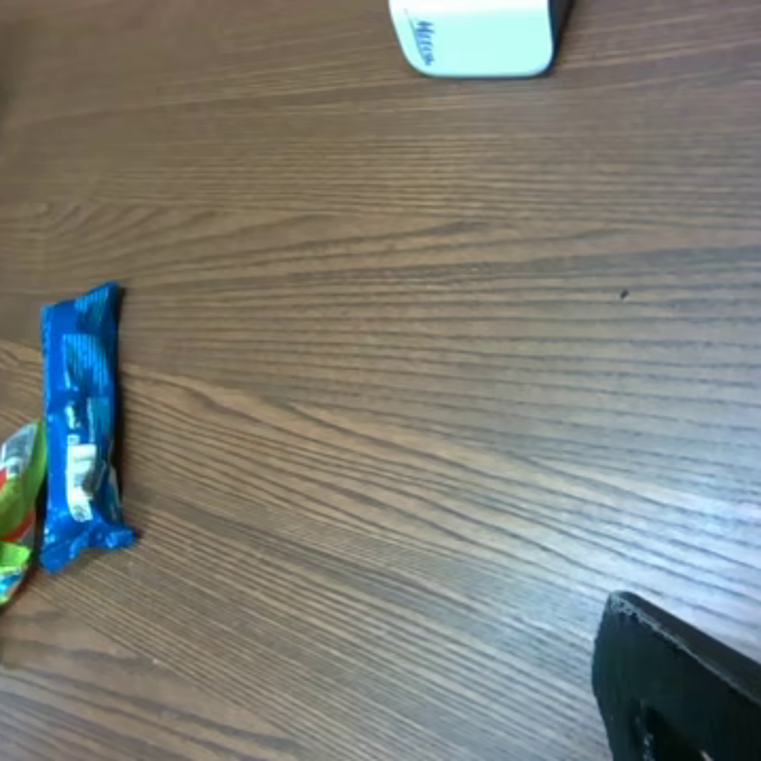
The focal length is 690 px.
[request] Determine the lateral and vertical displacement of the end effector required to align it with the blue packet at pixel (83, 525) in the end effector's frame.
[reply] 12.1 cm to the left, 17.6 cm down.
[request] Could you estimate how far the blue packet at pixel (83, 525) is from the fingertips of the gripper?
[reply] 33.5 cm.
